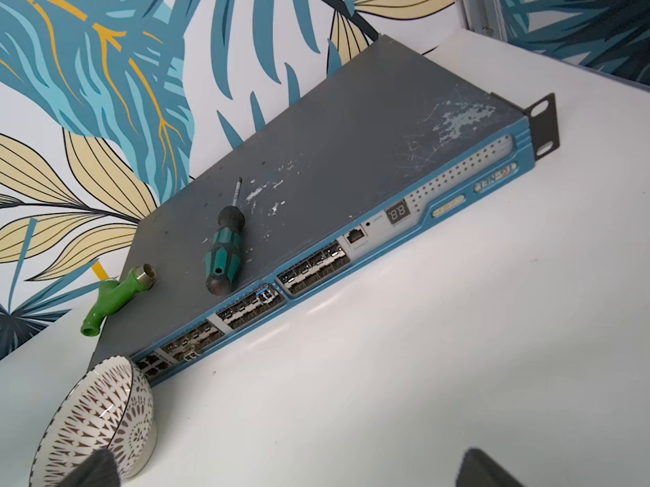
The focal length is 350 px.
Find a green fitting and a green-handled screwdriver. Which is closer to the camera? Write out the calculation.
Green fitting: pixel (117, 293), depth ~ 40.1 cm
Green-handled screwdriver: pixel (222, 261), depth ~ 29.6 cm
Comparison: 29.6 < 40.1
Closer to the camera: green-handled screwdriver
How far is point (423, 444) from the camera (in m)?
0.195
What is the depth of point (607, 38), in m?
0.317
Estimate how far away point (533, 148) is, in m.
0.254
